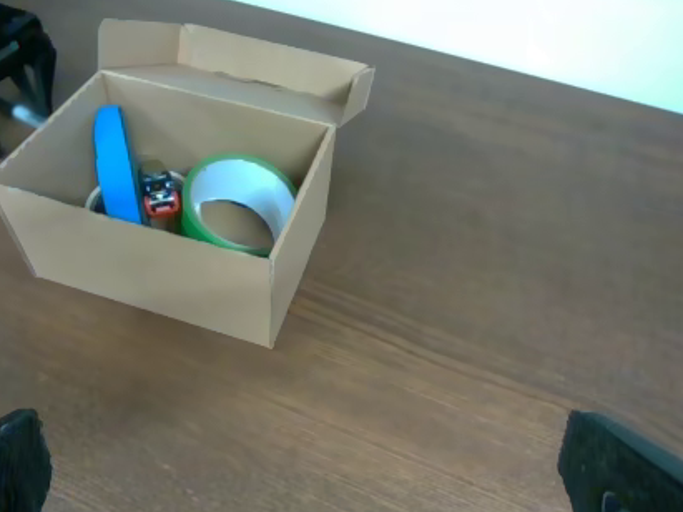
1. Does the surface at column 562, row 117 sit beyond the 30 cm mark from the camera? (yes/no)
Yes
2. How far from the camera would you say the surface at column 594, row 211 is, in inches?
20.0
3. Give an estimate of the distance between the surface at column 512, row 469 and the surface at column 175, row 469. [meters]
0.211
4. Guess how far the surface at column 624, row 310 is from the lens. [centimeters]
44.1
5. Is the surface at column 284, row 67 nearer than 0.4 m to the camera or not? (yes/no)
No
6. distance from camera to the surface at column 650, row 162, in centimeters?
56.4
